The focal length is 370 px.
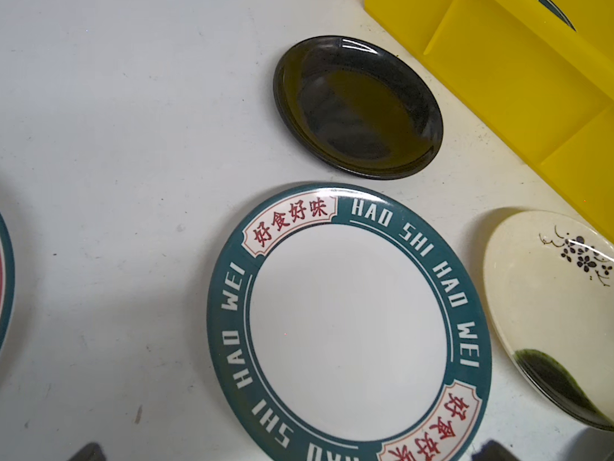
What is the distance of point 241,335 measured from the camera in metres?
0.218

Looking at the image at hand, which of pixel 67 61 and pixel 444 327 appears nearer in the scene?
pixel 444 327

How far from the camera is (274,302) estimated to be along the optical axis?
239 mm

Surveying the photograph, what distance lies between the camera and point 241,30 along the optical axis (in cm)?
35.3

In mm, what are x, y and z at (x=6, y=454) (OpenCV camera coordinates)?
(-142, 99, 166)

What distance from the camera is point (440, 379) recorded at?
0.798 ft

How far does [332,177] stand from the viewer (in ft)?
0.987

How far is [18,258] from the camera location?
0.208 m

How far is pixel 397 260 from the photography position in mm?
277

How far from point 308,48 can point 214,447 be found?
0.293 metres

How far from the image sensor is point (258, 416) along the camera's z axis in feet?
0.637

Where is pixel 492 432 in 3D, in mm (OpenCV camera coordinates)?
(117, 119, 238)

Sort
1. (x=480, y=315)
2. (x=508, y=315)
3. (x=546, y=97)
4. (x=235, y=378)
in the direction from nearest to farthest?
(x=235, y=378)
(x=480, y=315)
(x=508, y=315)
(x=546, y=97)

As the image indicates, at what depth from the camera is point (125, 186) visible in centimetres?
24.8

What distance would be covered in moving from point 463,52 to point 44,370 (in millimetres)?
398

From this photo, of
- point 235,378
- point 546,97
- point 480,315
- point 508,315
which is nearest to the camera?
point 235,378

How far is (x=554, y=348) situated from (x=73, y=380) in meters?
0.315

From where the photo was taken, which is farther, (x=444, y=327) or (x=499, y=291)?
(x=499, y=291)

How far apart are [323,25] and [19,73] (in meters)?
0.270

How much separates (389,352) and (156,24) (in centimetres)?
31.4

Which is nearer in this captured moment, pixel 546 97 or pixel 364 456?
pixel 364 456

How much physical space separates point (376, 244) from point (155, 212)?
156mm

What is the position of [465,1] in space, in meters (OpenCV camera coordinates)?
(0.136, -0.183, 0.338)
